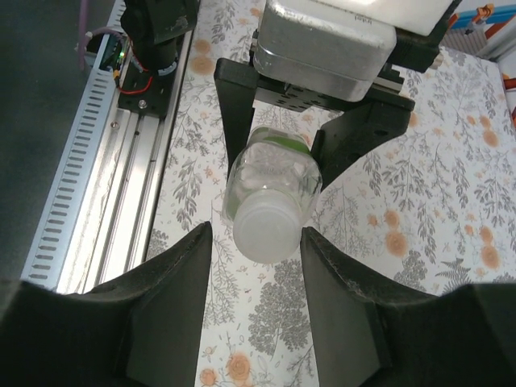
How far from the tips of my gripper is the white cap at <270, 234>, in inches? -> About 0.3 inches
